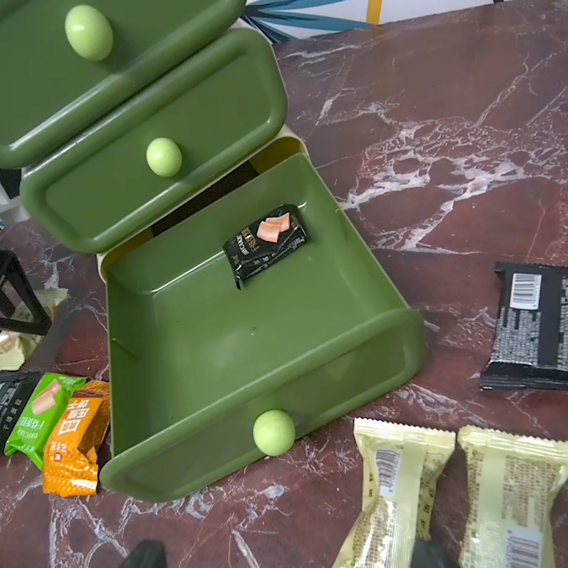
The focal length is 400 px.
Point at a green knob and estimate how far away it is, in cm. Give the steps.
Location: (88, 26)
Endpoints: (73, 48), (104, 16)
Span in the image = sqrt((104 - 73)^2 + (48 - 16)^2) = 45 px
Physical span ≈ 2.3 cm
Distance from the camera = focal length * physical span / span in the image = 400 * 2.3 / 45 = 20.4 cm
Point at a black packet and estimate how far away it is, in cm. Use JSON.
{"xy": [537, 349], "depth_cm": 22.3}
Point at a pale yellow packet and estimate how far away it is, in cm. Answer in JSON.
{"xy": [403, 452], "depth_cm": 21.4}
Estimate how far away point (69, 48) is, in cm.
22.9
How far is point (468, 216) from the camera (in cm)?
30.6
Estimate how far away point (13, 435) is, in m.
0.34
